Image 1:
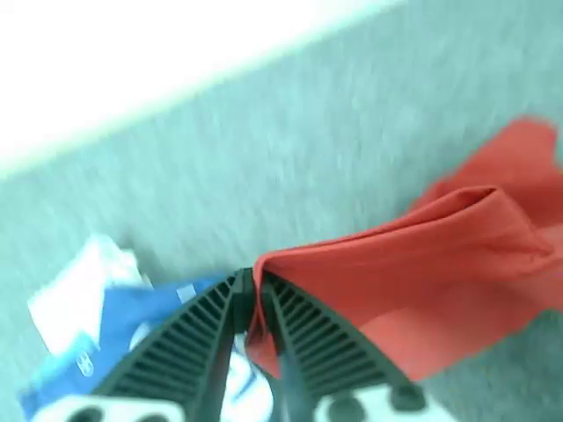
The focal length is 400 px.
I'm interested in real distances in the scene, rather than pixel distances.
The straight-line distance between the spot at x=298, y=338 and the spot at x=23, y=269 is 48.1 cm.
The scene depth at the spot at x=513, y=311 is 27.0 cm.
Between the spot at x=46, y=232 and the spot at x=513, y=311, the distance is 48.4 cm.
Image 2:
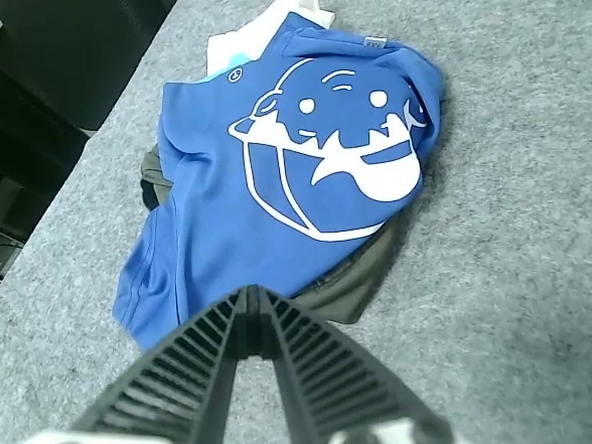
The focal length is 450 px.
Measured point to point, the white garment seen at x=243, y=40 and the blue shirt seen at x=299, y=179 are 17.8 cm apart.
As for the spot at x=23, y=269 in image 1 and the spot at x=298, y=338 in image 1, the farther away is the spot at x=23, y=269 in image 1.
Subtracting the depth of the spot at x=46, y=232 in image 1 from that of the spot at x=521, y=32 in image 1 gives -10.9 cm.
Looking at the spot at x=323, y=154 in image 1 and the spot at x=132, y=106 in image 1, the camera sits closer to the spot at x=323, y=154 in image 1.
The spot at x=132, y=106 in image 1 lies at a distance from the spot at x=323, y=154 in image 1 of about 26.1 cm.
